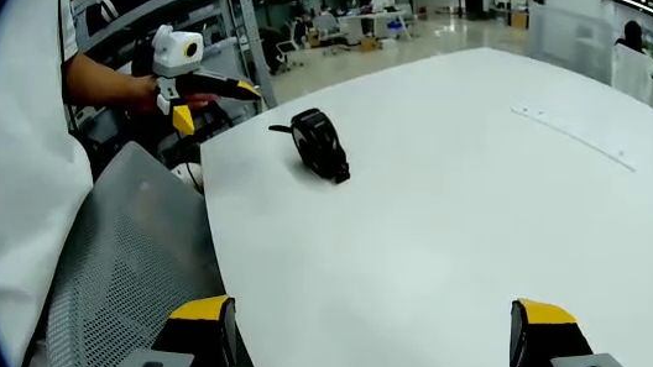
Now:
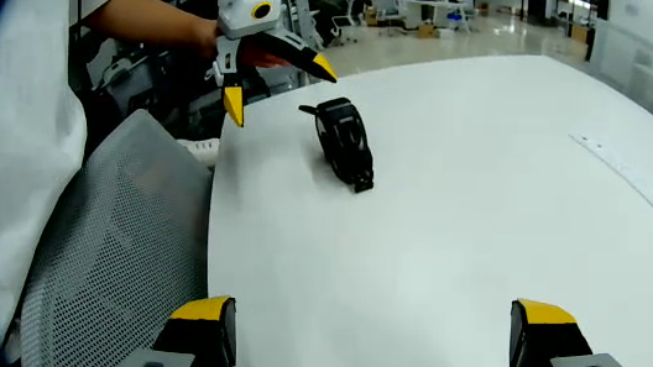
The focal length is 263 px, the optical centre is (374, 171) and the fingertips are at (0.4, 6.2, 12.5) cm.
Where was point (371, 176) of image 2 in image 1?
[347, 168]
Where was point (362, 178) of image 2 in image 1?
[340, 171]
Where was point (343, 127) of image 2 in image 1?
[318, 131]
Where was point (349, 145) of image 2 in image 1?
[325, 145]
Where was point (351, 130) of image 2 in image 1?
[326, 132]
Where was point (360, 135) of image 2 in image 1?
[333, 136]
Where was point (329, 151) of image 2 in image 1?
[307, 155]
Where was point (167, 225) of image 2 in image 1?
[172, 240]
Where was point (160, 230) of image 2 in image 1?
[166, 245]
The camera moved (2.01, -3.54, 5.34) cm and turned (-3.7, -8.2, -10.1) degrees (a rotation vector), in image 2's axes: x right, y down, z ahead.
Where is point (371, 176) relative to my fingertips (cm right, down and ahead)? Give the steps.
In image 1: (347, 168)
Lens distortion: small
Without the rotation = (347, 168) rotated by (3.7, 8.2, 10.1) degrees = (387, 150)
Parallax in y = 150 - 176 = -26 px
Pixels from centre = 150 - 171 = -21 px
Depth = (focal length · move down - pixels from centre · move ahead) / parallax = (263 · (-3.54) - (-21) · 5.34) / (-26) = (-931.02 - (-112.14)) / (-26) = -818.88 / (-26) = 31.5 cm
Right of the camera = (x - centre x) · depth / focal length = (371 - 374) · 31.5 / 263 = -0.4 cm
Down from the camera = (y - centre y) · depth / focal length = (176 - 171) · 31.5 / 263 = 0.6 cm
From the fingertips = (right, down, depth) - fingertips = (-0.4, 0.6, 31.5) - (0.4, 6.2, 12.5) = (-0.8, -5.6, 19.0) cm
Would the fingertips close on that exact spot? no
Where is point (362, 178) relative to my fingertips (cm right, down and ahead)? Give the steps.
In image 1: (340, 171)
Lens distortion: small
Without the rotation = (340, 171) rotated by (3.7, 8.2, 10.1) degrees = (380, 151)
Parallax in y = 151 - 178 = -27 px
Pixels from centre = 151 - 171 = -20 px
Depth = (focal length · move down - pixels from centre · move ahead) / parallax = (263 · (-3.54) - (-20) · 5.34) / (-27) = (-931.02 - (-106.8)) / (-27) = -824.22 / (-27) = 30.5 cm
Right of the camera = (x - centre x) · depth / focal length = (362 - 374) · 30.5 / 263 = -1.4 cm
Down from the camera = (y - centre y) · depth / focal length = (178 - 171) · 30.5 / 263 = 0.8 cm
From the fingertips = (right, down, depth) - fingertips = (-1.4, 0.8, 30.5) - (0.4, 6.2, 12.5) = (-1.8, -5.4, 18.0) cm
Would the fingertips close on that exact spot? no
